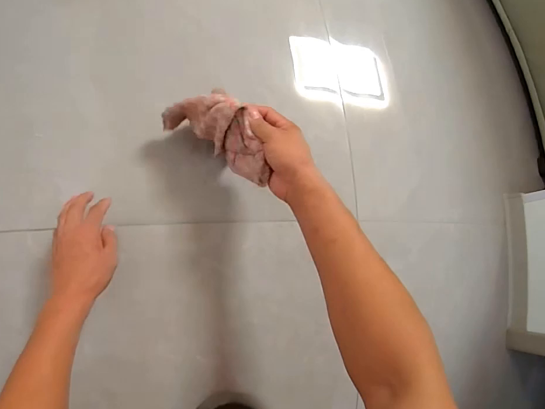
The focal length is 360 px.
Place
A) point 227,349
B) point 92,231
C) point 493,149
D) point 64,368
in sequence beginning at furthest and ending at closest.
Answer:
point 493,149 > point 227,349 > point 92,231 > point 64,368

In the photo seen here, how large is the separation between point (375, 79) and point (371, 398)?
0.618 metres

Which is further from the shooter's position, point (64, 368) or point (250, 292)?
point (250, 292)

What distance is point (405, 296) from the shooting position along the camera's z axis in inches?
13.23

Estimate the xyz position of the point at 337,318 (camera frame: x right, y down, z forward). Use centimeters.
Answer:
(7.4, 12.0, 37.1)

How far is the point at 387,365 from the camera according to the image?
30.4 cm

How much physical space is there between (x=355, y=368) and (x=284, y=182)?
0.231 m

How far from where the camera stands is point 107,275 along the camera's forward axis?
0.403 meters

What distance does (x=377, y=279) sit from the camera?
0.339 m

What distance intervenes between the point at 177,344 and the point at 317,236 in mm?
282

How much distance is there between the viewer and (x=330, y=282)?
0.381 m

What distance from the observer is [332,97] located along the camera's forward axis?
0.657 m

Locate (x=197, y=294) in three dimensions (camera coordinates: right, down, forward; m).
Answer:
(-0.111, 0.135, 0.519)

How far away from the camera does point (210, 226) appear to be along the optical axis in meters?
0.542

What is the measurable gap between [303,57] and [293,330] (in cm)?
49.5

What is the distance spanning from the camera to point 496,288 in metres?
0.701

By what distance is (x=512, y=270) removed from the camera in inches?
28.18

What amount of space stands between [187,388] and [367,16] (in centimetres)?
90.0

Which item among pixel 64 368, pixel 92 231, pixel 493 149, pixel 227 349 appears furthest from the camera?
pixel 493 149

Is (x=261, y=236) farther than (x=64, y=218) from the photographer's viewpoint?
Yes

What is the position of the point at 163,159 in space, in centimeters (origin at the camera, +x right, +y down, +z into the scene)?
(-17.1, -7.5, 55.4)

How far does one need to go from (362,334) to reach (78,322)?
299 millimetres
